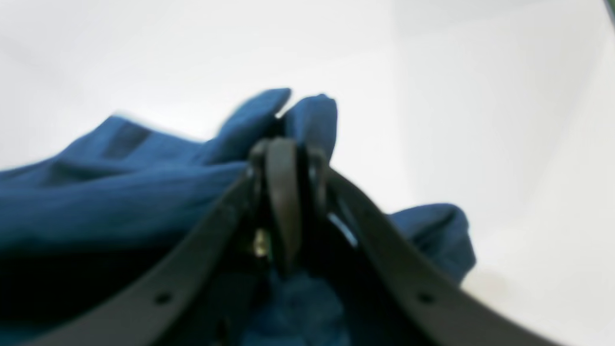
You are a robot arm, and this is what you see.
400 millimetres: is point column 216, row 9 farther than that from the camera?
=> Nope
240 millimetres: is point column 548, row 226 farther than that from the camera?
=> Nope
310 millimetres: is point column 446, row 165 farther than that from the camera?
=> Nope
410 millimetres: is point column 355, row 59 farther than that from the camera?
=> Nope
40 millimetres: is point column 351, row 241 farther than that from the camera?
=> Yep
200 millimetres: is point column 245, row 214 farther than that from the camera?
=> Nope
